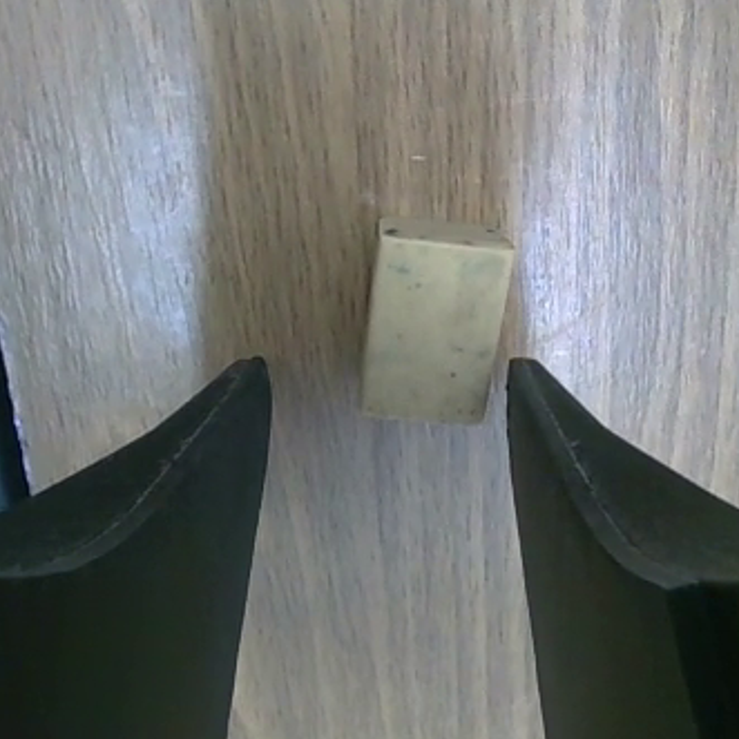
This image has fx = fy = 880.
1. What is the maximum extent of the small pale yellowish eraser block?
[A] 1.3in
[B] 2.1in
A
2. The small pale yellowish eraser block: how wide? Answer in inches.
0.9in
